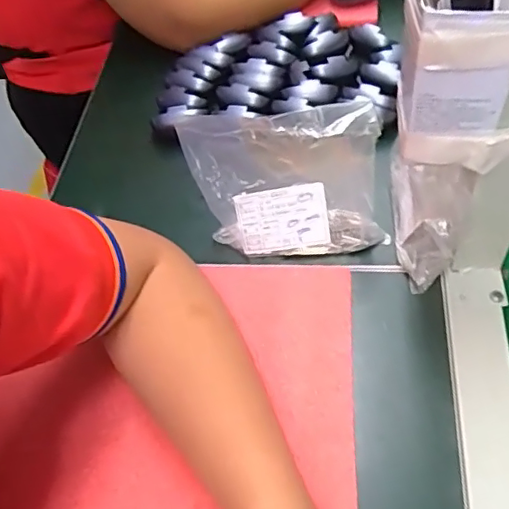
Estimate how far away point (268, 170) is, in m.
0.40
